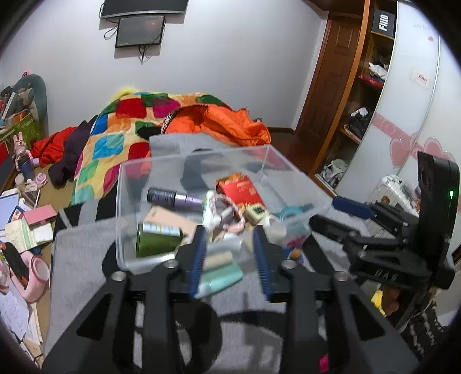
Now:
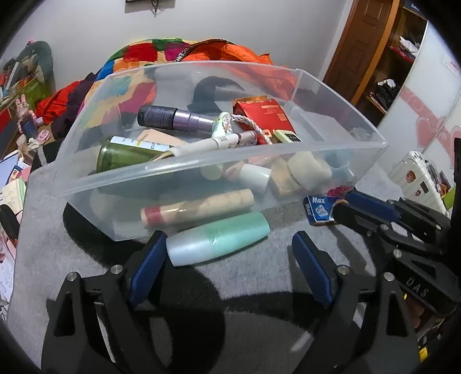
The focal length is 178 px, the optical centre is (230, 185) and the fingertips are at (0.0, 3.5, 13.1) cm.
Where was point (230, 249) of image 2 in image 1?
[221, 287]
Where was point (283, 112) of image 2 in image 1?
[253, 186]
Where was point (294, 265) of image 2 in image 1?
[262, 294]
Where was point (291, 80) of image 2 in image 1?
[260, 154]
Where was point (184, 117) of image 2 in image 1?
[182, 199]
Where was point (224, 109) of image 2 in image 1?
[209, 184]
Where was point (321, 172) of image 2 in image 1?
[278, 235]
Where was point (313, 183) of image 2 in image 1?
[273, 241]
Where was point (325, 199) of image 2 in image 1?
[284, 248]
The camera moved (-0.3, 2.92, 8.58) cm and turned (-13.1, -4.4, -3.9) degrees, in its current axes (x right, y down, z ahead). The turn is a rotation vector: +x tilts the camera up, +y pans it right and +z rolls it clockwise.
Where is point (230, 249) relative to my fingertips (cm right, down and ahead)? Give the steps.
In image 1: (221, 287)
Lens distortion: too large to triangulate
Depth by eye ≈ 11.2 cm
Right of the camera ≈ 0.0 cm
Down from the camera ≈ 4.2 cm
Offset = (right, down, depth) - fingertips = (0.0, 4.2, 11.2) - (0.0, 3.5, 13.1) = (0.0, 0.7, -1.9) cm
If I closed now, would that point be between the fingertips? yes
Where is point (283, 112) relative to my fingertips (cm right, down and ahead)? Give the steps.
In image 1: (253, 186)
Lens distortion: too large to triangulate
Depth by eye ≈ 20.2 cm
Right of the camera ≈ 6.6 cm
Down from the camera ≈ -9.2 cm
Offset = (right, down, depth) - fingertips = (6.6, -9.2, 20.2) - (0.0, 3.5, 13.1) = (6.6, -12.7, 7.1) cm
If I closed now, would that point be between the fingertips? no
